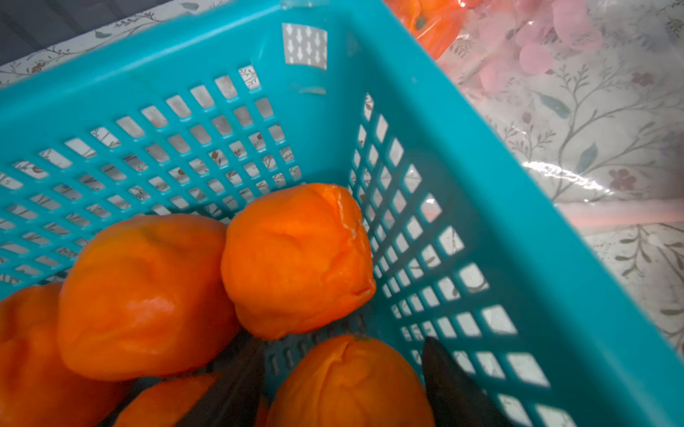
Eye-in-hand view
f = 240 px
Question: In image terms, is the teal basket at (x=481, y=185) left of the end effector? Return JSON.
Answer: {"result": false}

